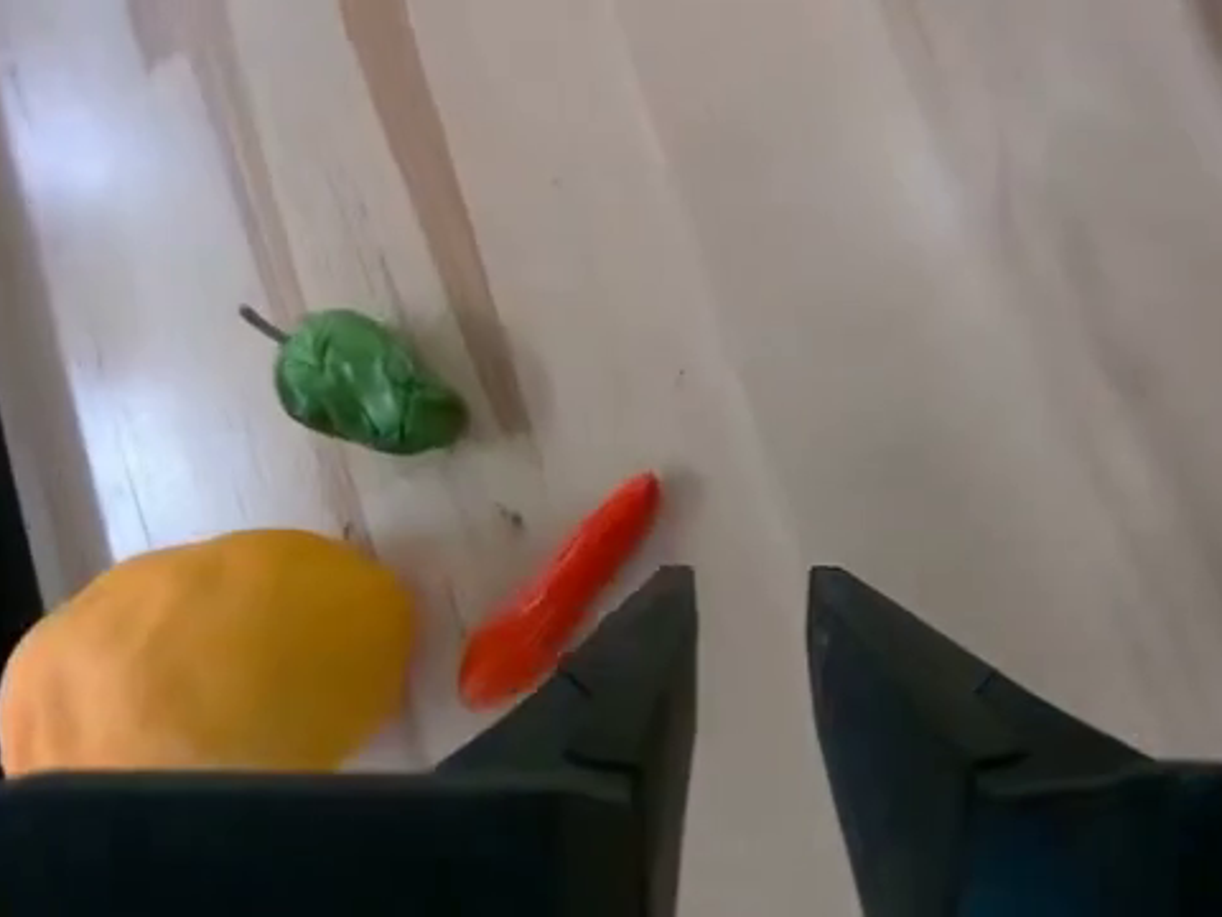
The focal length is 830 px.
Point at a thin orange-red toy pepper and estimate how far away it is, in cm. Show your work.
Pixel: (556, 592)
Opposite edges: (463, 698), (660, 502)
Apparent size = √((660 - 463)² + (698 - 502)²) = 278 px
Real size ≈ 5.5 cm
Distance = focal length · real size / apparent size = 830 · 5.5 / 278 = 16.4 cm
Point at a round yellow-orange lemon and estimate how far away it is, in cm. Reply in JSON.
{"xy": [204, 653], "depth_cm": 12.9}
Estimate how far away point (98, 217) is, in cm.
20.2
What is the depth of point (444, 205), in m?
0.17
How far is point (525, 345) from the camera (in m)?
0.17
